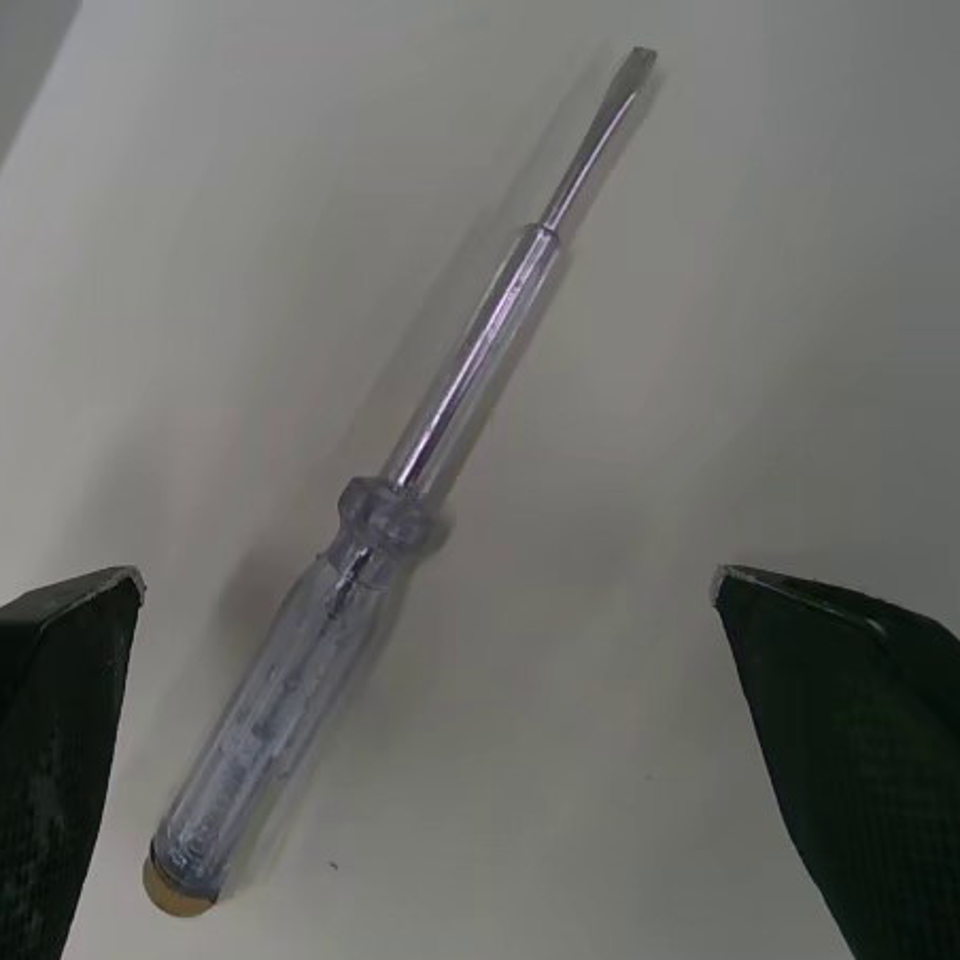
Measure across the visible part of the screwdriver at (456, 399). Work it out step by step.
True size ≈ 13.1 cm
Opposite edges: (172, 912), (650, 51)
Apparent size = √((650 - 172)² + (912 - 51)²) = 985 px
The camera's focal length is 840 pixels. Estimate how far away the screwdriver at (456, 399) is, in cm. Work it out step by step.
Depth = focal length · true size / apparent size = 840 · 13.1 / 985 = 11.2 cm
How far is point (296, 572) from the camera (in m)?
0.117
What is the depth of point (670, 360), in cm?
10.7
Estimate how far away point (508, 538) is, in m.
0.114
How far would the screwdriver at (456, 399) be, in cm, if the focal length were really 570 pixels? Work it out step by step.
Depth = focal length · true size / apparent size = 570 · 13.1 / 985 = 7.6 cm
